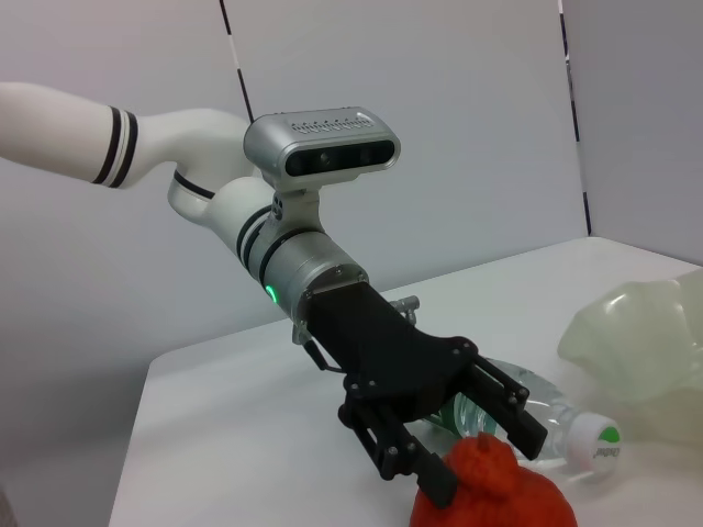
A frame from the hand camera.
- What depth does the camera see the orange at (494,500) at in inches? Leave out the unit.
= 12.4
- What depth does the camera see the spot at (459,413) at in inches? Leave out the unit.
= 17.7
- What depth does the camera see the spot at (186,209) at in inches? Leave out the unit.
= 20.5
- What depth does the camera see the spot at (386,193) at in inches? Leave out the unit.
= 33.7
- What depth does the camera see the spot at (578,222) at in inches? Leave out the unit.
= 35.8
- What depth does the camera see the spot at (477,214) at in inches? Leave out the unit.
= 34.8
